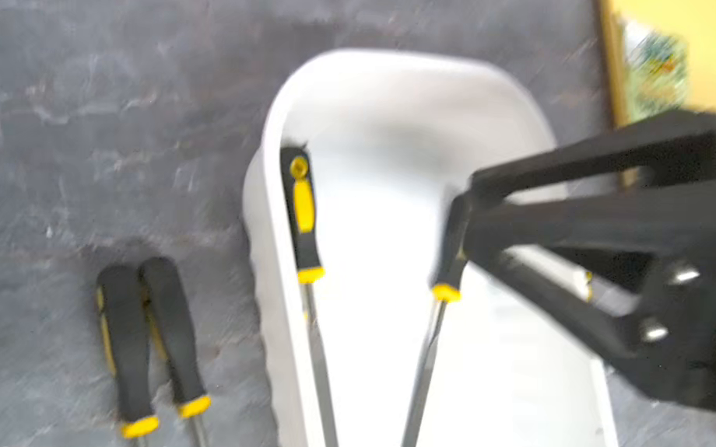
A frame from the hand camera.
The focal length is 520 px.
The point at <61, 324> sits 8.1 in from the camera.
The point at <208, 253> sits 9.3 in from the camera.
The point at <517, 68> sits 14.6 in from the camera.
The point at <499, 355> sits 11.8 in from the camera.
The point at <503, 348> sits 11.8 in from the camera.
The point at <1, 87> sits 8.3 in from the camera.
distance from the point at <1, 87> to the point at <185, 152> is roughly 2.8 in
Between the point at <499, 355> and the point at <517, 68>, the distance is 7.6 in.
